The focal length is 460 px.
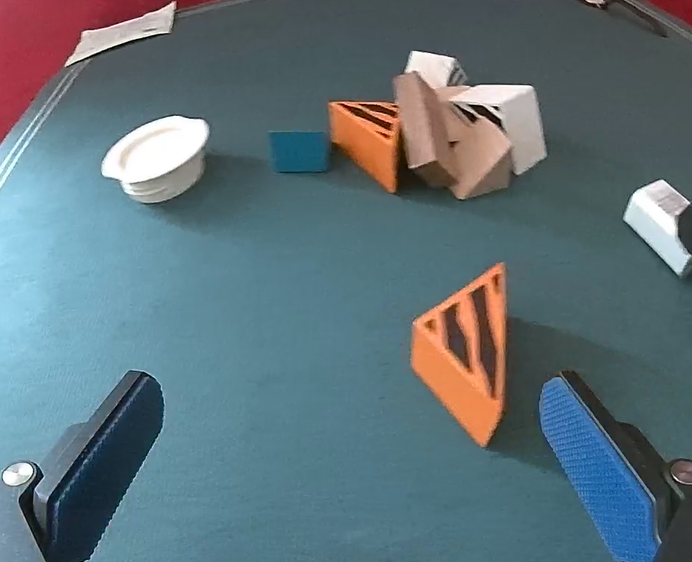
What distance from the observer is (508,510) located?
12.5cm

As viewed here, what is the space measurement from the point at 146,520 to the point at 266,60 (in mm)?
345

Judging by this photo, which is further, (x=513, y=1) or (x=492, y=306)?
(x=513, y=1)

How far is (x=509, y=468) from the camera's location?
0.13 m

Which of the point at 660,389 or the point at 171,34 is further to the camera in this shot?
the point at 171,34

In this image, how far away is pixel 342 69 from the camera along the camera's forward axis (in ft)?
1.07

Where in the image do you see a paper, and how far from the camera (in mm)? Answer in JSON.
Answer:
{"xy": [125, 34], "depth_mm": 467}

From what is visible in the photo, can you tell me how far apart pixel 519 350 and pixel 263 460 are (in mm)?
99

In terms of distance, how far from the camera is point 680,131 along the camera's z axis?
9.36 inches

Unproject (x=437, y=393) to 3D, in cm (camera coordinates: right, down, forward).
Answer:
(3.1, 3.9, 15.2)

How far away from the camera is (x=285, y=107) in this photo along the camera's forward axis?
29.2cm

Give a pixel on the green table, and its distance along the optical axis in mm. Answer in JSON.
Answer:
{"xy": [276, 282], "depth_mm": 194}

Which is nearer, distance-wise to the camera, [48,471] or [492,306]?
[48,471]

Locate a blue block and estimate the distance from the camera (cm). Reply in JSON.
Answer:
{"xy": [299, 151], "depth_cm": 23.0}

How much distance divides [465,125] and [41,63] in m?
0.67

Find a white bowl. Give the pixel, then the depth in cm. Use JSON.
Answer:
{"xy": [158, 159], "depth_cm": 23.4}

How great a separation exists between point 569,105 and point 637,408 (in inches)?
8.35

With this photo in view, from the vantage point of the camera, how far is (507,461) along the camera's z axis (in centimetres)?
13.5

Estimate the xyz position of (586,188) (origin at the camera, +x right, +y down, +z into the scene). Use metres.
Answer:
(0.124, -0.046, 0.212)

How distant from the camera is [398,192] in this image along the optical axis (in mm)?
224

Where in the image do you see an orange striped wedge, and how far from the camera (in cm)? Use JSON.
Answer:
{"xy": [465, 351], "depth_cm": 13.3}

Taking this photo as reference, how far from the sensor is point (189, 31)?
0.44 metres
